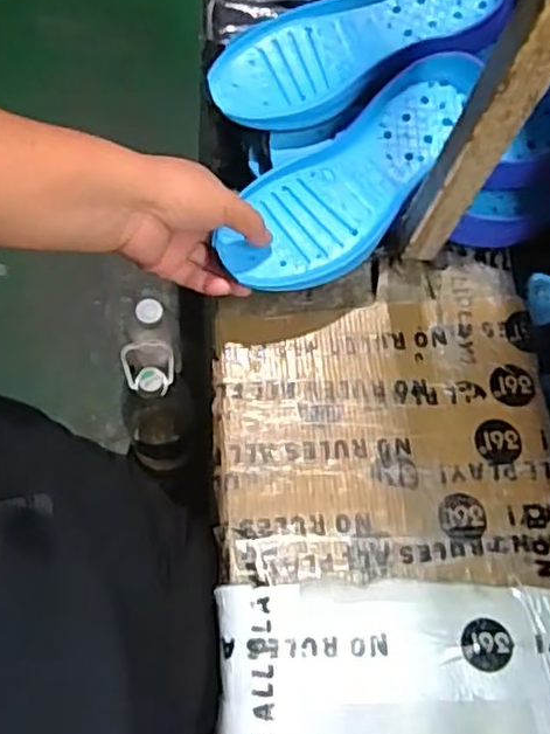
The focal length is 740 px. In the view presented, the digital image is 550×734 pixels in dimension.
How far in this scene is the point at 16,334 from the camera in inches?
49.26

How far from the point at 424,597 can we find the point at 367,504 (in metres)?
0.070

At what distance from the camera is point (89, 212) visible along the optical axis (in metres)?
0.426

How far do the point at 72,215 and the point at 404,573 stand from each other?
321 mm

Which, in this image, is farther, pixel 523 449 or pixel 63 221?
pixel 523 449

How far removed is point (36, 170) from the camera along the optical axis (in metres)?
0.402

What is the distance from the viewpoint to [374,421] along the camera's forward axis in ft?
1.825

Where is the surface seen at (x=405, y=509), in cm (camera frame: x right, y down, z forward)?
(9.2, 10.0, 53.9)

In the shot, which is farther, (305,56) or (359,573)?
(305,56)

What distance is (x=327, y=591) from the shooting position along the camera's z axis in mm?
509

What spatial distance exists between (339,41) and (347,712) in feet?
1.580

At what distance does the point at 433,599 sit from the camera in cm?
51.3

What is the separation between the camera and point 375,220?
542mm

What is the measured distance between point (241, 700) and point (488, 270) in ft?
1.210

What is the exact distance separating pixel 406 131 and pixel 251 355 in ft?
0.666

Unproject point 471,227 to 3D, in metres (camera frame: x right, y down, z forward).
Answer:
(0.155, -0.111, 0.597)

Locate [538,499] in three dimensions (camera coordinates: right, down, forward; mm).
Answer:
(187, 94, 551)

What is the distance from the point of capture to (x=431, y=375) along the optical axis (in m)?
0.574

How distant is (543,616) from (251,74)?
445mm

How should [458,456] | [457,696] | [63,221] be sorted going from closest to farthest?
[63,221] → [457,696] → [458,456]

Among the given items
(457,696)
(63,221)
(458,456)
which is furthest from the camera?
(458,456)

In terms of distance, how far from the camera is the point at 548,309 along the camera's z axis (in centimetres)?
66.8
